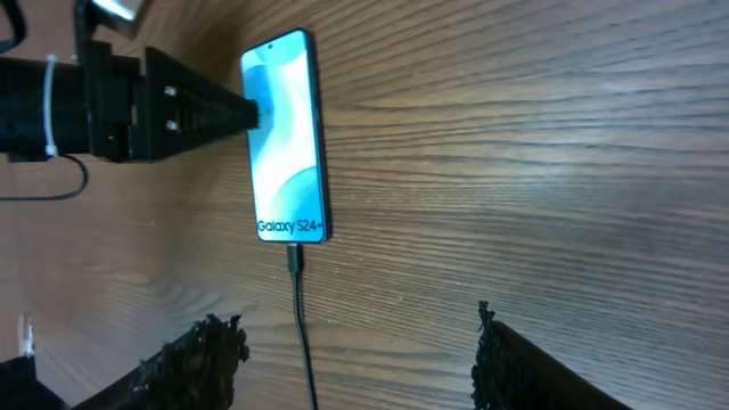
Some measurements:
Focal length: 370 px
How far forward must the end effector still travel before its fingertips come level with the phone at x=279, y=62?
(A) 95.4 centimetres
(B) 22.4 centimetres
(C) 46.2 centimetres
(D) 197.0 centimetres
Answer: B
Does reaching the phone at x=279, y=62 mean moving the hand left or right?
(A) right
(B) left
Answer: B
